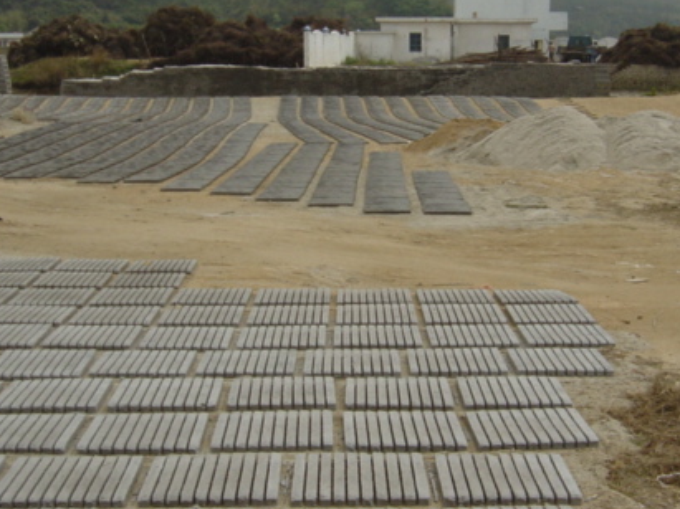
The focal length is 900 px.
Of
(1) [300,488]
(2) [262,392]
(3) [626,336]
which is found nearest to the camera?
(1) [300,488]

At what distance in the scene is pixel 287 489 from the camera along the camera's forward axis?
3.28 m

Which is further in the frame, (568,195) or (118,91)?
(118,91)

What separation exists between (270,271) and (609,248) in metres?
2.77

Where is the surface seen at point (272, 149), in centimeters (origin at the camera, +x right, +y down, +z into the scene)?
(-93, -144, 1233)

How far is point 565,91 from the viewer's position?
812 inches

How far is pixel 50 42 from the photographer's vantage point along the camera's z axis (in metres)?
32.1

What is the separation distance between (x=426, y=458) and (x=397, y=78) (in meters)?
18.1

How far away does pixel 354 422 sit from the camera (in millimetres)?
3828

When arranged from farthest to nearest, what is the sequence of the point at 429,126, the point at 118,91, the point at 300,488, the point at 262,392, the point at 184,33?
the point at 184,33 > the point at 118,91 > the point at 429,126 > the point at 262,392 > the point at 300,488

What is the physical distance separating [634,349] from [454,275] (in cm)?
177

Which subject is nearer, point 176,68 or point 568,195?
point 568,195

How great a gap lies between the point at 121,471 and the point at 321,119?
13.1 metres

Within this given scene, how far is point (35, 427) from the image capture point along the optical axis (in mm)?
3846

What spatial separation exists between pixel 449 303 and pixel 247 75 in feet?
54.8

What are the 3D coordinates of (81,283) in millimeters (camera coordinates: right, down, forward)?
(-1689, 188, 5955)

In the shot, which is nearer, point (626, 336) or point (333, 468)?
point (333, 468)

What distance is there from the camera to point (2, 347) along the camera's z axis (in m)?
4.83

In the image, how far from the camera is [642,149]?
10.7m

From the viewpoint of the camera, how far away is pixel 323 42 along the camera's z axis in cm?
2917

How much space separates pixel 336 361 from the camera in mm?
4528

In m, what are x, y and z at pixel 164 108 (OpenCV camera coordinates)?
(-3.55, -2.97, 18.27)

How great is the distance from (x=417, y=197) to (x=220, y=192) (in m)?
2.05
